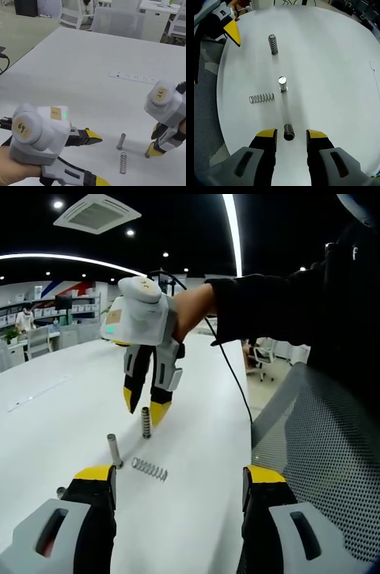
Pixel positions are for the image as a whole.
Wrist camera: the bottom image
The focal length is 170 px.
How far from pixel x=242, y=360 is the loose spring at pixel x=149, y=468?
800 mm or so.
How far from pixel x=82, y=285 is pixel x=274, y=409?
6732 mm or so.
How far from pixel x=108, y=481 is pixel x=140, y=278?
174 mm or so.
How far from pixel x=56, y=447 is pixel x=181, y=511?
233 mm or so.
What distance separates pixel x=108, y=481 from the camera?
Roughly 78 mm from the viewpoint.
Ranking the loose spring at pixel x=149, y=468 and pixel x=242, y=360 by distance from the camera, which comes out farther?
The farther one is pixel x=242, y=360.
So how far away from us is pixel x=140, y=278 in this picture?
It's about 139 mm away.
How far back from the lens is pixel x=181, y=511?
Depth: 157 mm.
